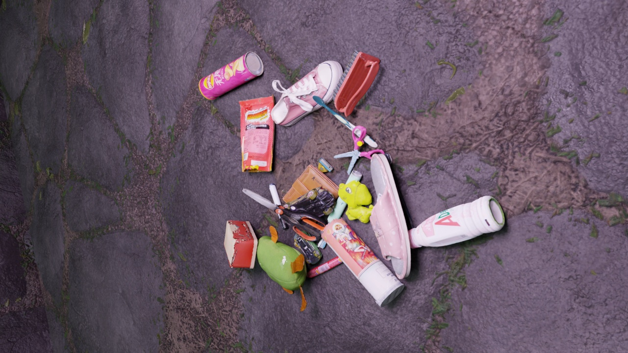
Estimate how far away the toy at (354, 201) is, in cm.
103.8
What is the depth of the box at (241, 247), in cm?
123.8
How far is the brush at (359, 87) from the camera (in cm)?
102.3
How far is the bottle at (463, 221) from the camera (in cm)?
88.9
